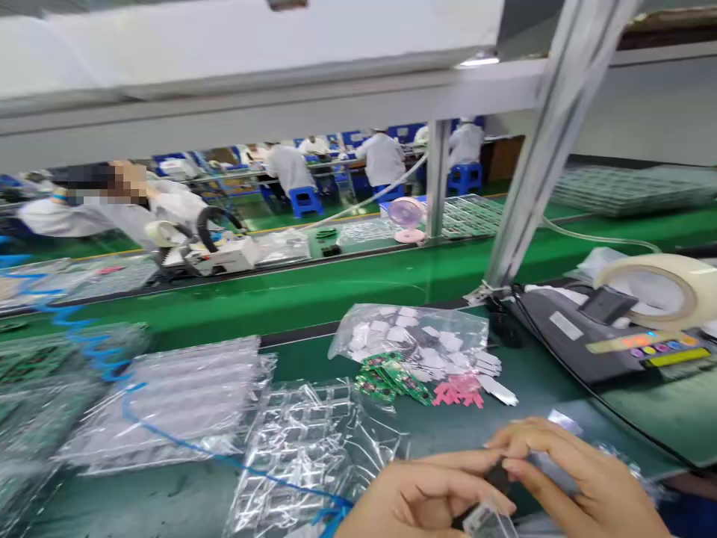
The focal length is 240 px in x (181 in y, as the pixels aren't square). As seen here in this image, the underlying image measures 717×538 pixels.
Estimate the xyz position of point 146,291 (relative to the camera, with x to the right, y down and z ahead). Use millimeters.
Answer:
(-684, 97, 843)

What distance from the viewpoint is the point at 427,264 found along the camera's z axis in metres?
0.879

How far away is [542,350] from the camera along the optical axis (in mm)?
410

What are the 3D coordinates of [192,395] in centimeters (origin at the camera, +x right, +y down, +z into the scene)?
(-26.2, 26.8, 40.3)

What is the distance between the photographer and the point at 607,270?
0.975ft

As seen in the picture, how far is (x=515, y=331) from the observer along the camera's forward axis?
432 mm

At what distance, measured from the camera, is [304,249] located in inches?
35.08

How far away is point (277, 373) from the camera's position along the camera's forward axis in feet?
2.298

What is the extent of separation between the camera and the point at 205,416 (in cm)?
36.8

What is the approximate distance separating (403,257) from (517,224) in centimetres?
50.8

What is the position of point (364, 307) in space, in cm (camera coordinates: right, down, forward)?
(1.6, 11.9, 54.3)

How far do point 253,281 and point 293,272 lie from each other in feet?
0.493

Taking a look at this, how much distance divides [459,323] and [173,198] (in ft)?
4.069

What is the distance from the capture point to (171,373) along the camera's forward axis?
0.448 metres

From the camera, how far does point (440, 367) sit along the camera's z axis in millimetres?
393

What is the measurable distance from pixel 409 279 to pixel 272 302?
0.544 meters

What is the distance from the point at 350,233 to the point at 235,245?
41.5cm
